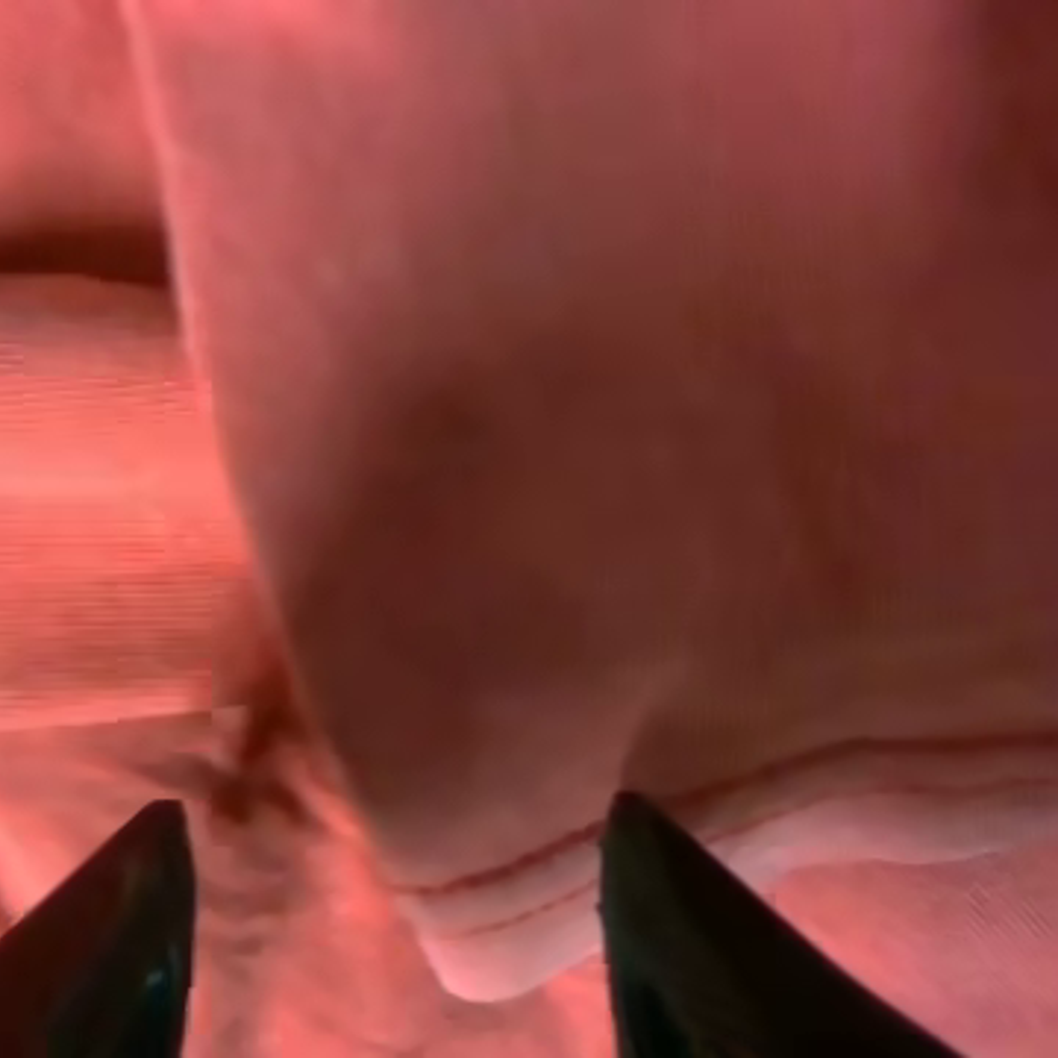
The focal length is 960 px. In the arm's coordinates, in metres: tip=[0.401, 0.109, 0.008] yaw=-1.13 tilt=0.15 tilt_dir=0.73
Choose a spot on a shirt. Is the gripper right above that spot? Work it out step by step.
Shirt: at (521, 880)
Going straight down, the gripper lands at: (396, 782)
Gap right in the image ≈ 0.015 m
Gap up in the image ≈ -0.013 m
Image right, in the arm's axes = (cos(yaw), sin(yaw)) = (cos(-1.13), sin(-1.13)) = (0.427, -0.904)
Image up, in the arm's axes = (-sin(yaw), cos(yaw)) = (0.904, 0.427)
Move = gap right * image right + gap up * image up = 0.015 * (0.427, -0.904) + (-0.013) * (0.904, 0.427) = (-0.005, -0.019) m
Target = tip + move = (0.401, 0.109) + (-0.005, -0.019) = (0.396, 0.090) m
Distance to move = sqrt((-0.005)^2 + (-0.019)^2) = 0.01965 m
Lined up (within 0.02 m)? 0.01965 < 0.02, so yes
